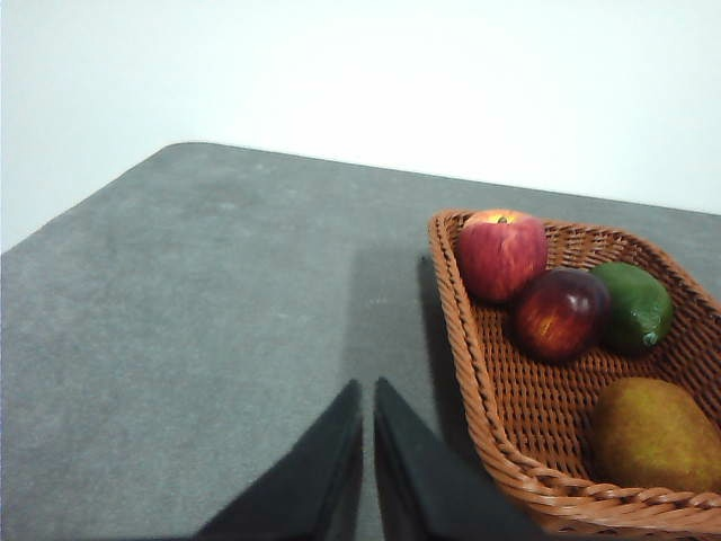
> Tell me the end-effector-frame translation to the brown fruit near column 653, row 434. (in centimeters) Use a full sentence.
The TCP reaches the brown fruit near column 653, row 434 after a tool-frame translation of 13.8 cm to the right, 9.2 cm down and 10.2 cm forward.
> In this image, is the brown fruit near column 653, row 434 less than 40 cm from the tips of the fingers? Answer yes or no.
Yes.
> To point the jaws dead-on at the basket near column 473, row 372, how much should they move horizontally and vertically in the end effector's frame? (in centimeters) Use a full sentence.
The sideways and vertical offset from the gripper's axis to the basket near column 473, row 372 is 5.2 cm to the right and 6.8 cm down.
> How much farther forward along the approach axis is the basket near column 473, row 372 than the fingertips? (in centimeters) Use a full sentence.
Ignoring sideways offset, the basket near column 473, row 372 is ahead of the fingertips along the gripper's axis by 11.9 cm.
